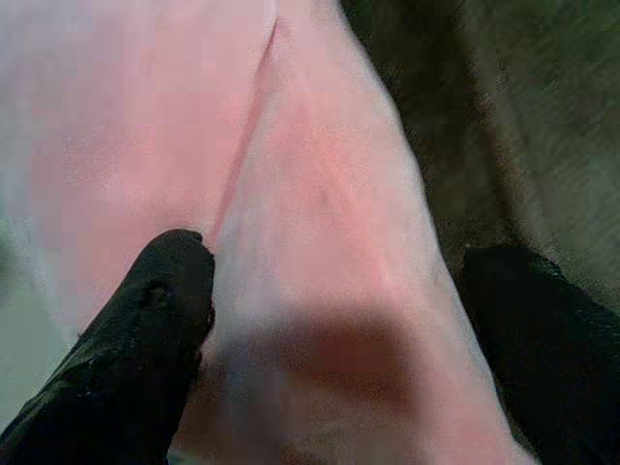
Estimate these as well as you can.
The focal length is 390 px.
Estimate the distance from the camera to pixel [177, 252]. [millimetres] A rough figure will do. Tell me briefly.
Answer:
Pixel [177, 252] appears at a camera distance of 90 millimeters.
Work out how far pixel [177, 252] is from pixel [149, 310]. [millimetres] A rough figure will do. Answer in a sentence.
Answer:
A straight line from pixel [177, 252] to pixel [149, 310] would be 22 millimeters long.
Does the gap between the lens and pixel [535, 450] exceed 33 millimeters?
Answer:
yes
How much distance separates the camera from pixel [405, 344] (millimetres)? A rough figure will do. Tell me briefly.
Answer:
Measured from the camera, pixel [405, 344] is 72 millimeters away.
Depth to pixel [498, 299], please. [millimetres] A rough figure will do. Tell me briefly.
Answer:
The z-distance from the camera to pixel [498, 299] is 81 millimeters.
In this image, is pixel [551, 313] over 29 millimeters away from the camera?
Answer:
yes
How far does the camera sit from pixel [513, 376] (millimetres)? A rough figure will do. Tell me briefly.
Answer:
The depth at pixel [513, 376] is 79 millimeters.
